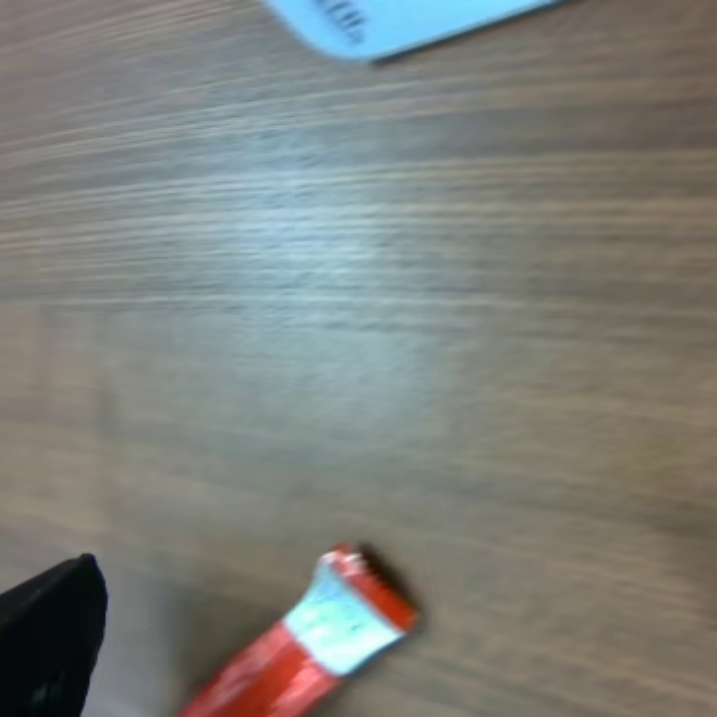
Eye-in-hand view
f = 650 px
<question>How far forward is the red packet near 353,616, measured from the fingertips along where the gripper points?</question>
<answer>7.8 centimetres</answer>
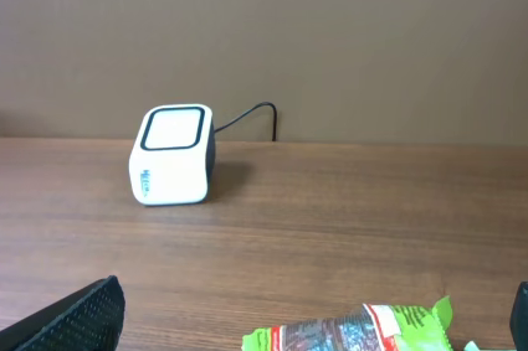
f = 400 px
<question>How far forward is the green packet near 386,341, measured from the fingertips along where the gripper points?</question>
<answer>10.0 centimetres</answer>
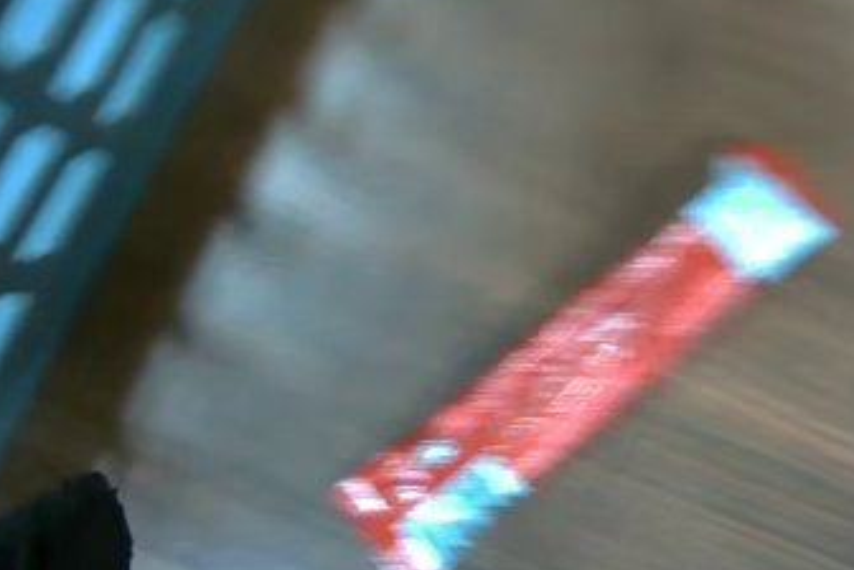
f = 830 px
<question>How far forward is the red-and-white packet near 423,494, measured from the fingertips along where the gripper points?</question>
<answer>9.5 centimetres</answer>
